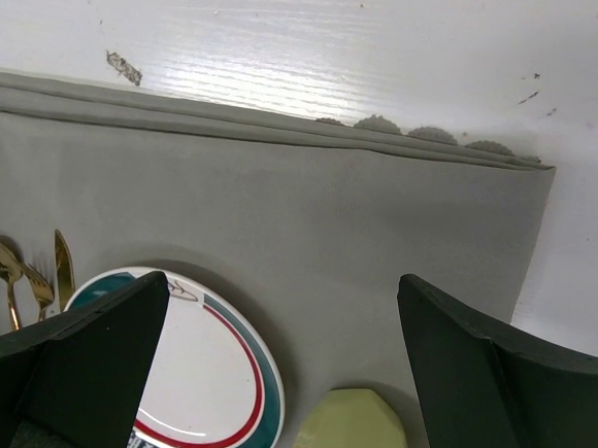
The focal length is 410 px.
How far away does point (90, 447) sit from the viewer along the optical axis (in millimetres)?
95

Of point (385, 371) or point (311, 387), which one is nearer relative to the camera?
point (385, 371)

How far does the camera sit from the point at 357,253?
0.264m

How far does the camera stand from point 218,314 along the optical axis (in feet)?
0.983

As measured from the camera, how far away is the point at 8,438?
2.74 inches

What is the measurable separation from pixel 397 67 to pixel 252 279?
170mm

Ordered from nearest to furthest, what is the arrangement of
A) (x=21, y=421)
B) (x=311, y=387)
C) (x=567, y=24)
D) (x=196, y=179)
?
(x=21, y=421) → (x=567, y=24) → (x=196, y=179) → (x=311, y=387)

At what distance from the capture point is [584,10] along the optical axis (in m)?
0.207

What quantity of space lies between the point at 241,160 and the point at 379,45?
0.107 metres

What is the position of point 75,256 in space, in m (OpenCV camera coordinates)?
(-0.186, 0.027, 0.333)

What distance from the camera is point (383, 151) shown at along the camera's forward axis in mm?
242

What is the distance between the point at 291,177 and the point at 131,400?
166 mm

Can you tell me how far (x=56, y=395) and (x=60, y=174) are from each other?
0.879 ft

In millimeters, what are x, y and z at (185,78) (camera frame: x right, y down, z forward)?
(-76, -98, 271)

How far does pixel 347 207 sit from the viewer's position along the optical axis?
0.254 meters

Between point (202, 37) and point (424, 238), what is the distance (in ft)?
0.622

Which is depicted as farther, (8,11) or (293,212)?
(8,11)

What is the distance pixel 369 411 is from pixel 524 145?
0.193m

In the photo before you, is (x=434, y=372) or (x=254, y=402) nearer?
(x=434, y=372)

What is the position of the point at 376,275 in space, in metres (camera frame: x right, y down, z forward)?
(0.051, 0.034, 0.266)

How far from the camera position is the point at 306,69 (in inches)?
9.84

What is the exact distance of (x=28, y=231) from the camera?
1.104 ft

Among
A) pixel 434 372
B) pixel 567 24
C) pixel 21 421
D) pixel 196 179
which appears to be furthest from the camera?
pixel 196 179
